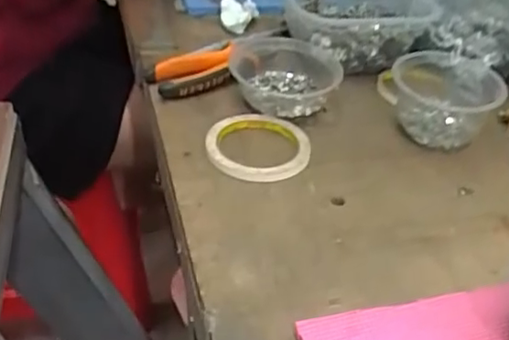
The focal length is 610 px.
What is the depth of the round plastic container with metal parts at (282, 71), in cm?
64.8
